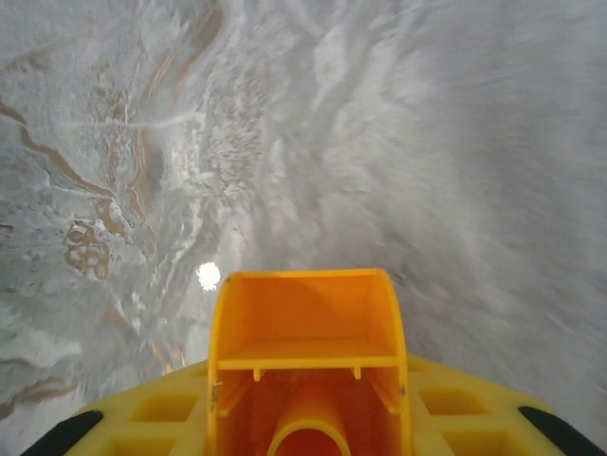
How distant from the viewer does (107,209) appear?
0.138m

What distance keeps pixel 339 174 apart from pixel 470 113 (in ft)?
0.158

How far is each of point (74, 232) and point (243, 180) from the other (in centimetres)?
6.8

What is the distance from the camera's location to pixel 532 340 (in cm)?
10.7

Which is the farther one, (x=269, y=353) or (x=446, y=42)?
(x=446, y=42)

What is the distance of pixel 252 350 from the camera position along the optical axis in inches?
2.96

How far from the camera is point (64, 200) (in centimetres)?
14.2

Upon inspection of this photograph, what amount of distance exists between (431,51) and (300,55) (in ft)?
0.153

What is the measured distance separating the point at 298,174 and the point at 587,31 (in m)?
0.106

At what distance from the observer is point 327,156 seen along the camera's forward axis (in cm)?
12.8

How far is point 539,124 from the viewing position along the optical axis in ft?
0.388

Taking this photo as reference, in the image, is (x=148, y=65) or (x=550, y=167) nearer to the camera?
(x=550, y=167)

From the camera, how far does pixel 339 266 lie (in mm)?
120

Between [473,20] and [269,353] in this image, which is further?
[473,20]

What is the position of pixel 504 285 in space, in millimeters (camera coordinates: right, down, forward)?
(60, 17, 111)

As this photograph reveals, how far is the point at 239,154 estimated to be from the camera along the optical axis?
0.437ft

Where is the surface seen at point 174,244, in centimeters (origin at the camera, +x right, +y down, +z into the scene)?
(-4.6, 0.6, 13.1)

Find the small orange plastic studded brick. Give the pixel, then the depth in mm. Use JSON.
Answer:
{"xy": [303, 332], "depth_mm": 89}
